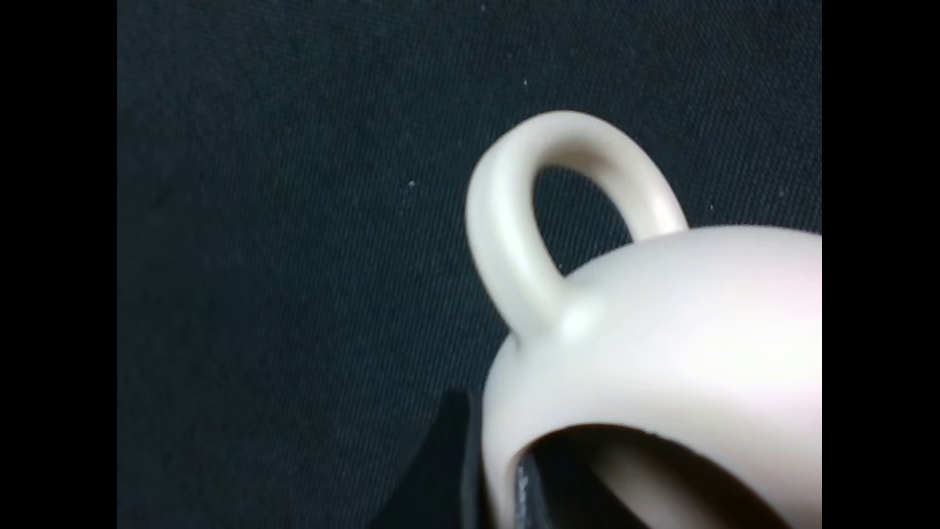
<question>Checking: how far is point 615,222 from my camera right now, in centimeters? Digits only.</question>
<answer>19.9</answer>
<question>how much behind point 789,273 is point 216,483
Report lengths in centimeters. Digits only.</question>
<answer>16.8</answer>
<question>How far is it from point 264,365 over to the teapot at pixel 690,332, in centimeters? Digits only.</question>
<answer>20.2</answer>
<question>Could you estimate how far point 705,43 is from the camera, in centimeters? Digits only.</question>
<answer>19.1</answer>
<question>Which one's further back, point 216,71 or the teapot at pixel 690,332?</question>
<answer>point 216,71</answer>
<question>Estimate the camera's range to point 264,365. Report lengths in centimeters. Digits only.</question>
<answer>23.4</answer>
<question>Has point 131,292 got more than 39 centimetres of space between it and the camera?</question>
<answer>No.</answer>
